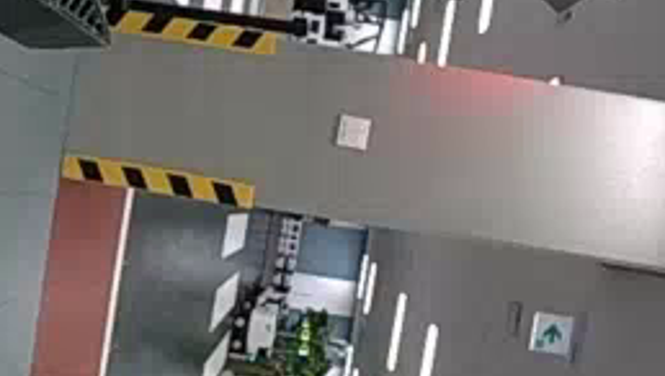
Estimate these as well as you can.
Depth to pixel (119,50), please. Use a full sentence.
Pixel (119,50) has a depth from the camera of 228.7 centimetres.
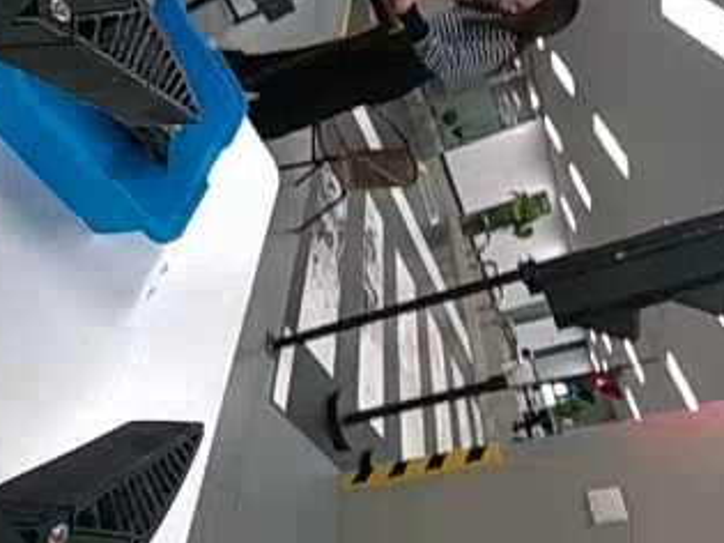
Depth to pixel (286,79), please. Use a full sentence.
Pixel (286,79) has a depth from the camera of 202.2 centimetres.
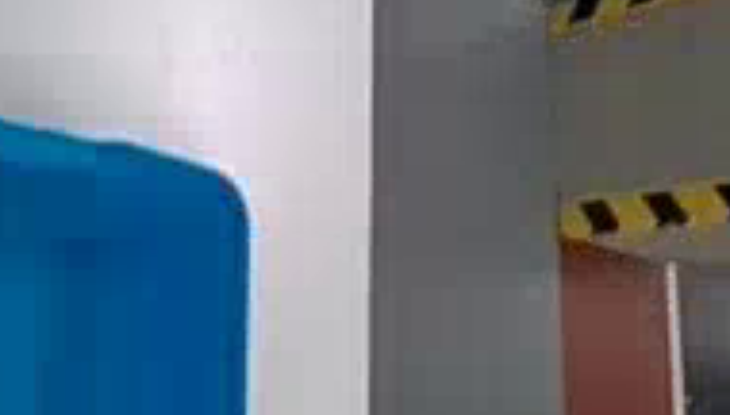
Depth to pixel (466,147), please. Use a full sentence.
Pixel (466,147) has a depth from the camera of 216.4 centimetres.
